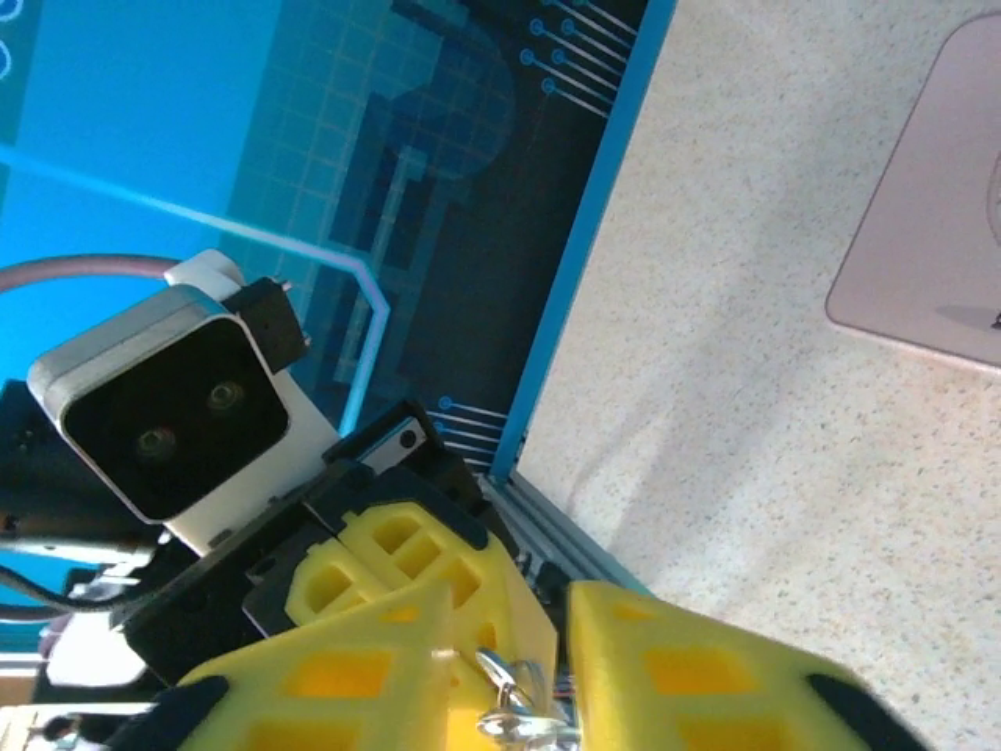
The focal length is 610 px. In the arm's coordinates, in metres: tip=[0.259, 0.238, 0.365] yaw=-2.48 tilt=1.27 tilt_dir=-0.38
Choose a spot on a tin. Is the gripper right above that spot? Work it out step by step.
Tin: pixel (939, 235)
Going straight down, the gripper lands: right of the picture
Gap right in the picture: about -0.003 m
Gap up in the picture: about 0.204 m
Picture right, in the arm's axes = (cos(yaw), sin(yaw)) = (cos(-2.48), sin(-2.48)) = (-0.789, -0.614)
Picture up, in the arm's axes = (-sin(yaw), cos(yaw)) = (0.614, -0.789)
Move = gap right * picture right + gap up * picture up = -0.003 * (-0.789, -0.614) + 0.204 * (0.614, -0.789) = (0.128, -0.159) m
Target = tip + move = (0.259, 0.238) + (0.128, -0.159) = (0.387, 0.079) m
Length of the move = sqrt(0.128^2 + (-0.159)^2) = 0.204 m
Lined up (within 0.02 m)? 0.204 >= 0.02, so no
